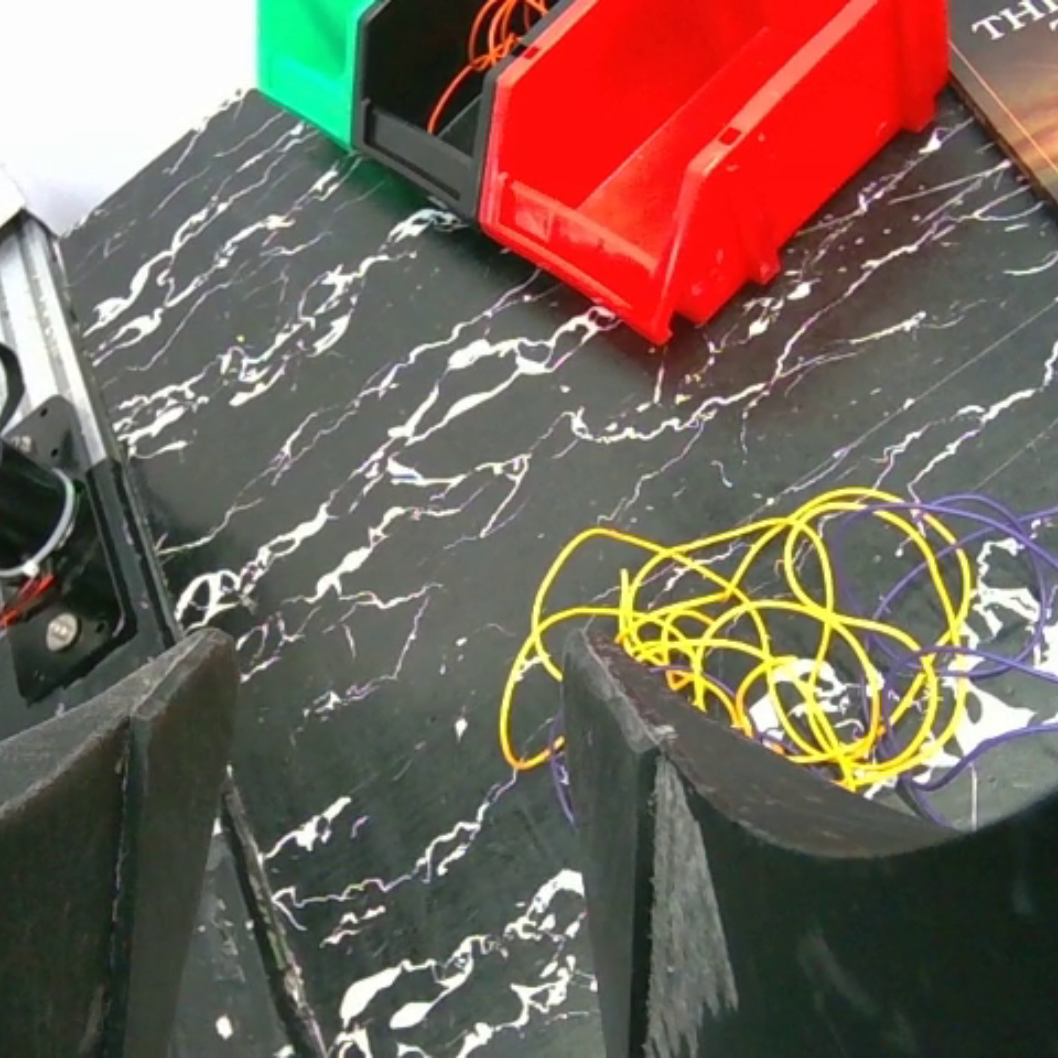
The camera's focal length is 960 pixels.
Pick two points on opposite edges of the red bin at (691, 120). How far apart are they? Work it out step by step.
Actual span ≈ 15.2 cm
Opposite edges: (486, 170), (856, 170)
Span in the image = 856 − 486 = 370 px
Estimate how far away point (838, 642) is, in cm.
31.3
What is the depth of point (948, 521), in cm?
31.5
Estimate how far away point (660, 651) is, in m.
0.334
